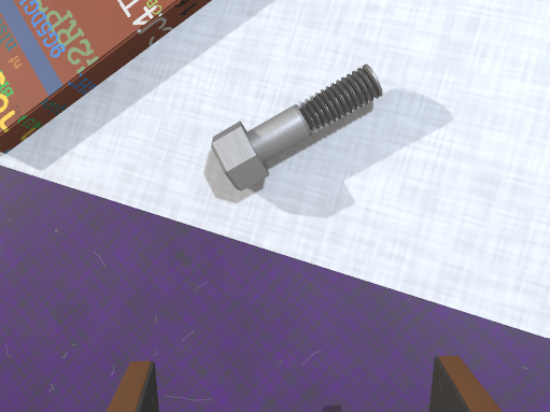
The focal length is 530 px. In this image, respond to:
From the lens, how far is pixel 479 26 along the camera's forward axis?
0.791 ft

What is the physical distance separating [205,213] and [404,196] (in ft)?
0.297

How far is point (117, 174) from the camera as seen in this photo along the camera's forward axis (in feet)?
0.855

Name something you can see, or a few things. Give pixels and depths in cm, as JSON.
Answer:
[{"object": "bolt", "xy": [290, 127], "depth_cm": 22.8}]

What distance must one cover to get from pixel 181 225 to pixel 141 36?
0.093 meters

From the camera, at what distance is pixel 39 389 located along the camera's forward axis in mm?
252

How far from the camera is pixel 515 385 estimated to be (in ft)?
0.715

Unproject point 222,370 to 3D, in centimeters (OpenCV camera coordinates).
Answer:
(-2.4, 7.4, 23.8)

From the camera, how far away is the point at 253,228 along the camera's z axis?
9.65 inches

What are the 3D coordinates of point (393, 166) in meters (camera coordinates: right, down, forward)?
(0.052, -0.017, 0.238)

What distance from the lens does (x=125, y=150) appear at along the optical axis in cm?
26.2

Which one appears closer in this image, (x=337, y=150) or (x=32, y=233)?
(x=337, y=150)

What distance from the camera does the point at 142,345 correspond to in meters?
0.246

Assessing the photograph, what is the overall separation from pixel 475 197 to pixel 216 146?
112mm

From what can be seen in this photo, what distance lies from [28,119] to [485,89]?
21.4 cm

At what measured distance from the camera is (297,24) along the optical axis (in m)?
0.256
